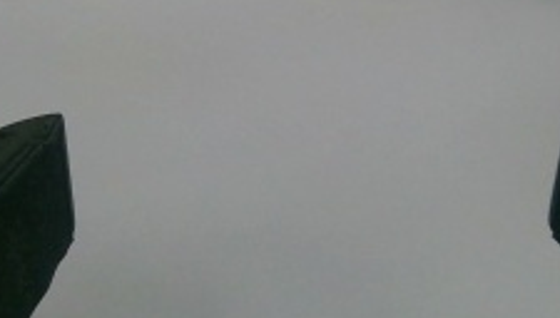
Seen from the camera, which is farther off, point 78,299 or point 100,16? point 100,16
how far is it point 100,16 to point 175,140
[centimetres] 13.1cm
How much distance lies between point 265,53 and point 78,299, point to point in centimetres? 17.1cm
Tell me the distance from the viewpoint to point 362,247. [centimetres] 19.8cm
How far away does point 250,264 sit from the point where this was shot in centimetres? 18.9cm
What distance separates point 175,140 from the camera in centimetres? 23.4cm
